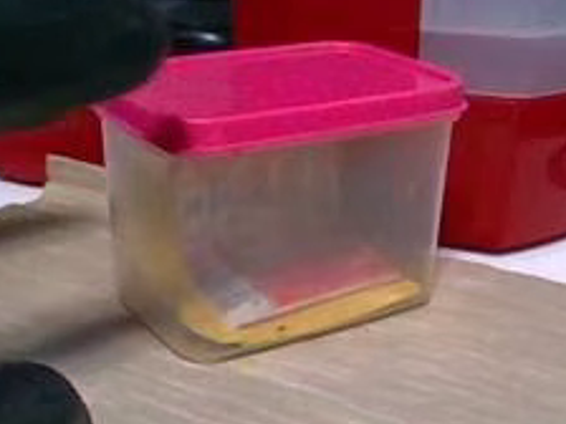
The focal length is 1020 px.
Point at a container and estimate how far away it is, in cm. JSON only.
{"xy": [271, 172], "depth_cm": 24.8}
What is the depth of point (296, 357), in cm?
27.4
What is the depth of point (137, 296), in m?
0.28
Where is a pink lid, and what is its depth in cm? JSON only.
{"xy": [299, 92], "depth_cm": 26.1}
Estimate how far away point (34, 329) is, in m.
0.28
